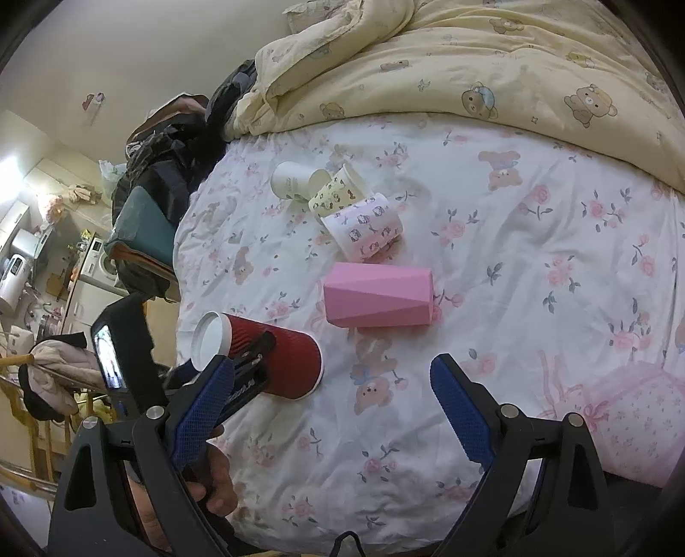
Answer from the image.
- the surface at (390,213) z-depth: 262 mm
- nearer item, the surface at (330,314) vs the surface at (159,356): The surface at (330,314)
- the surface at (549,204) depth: 187 mm
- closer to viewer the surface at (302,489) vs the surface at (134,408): The surface at (134,408)
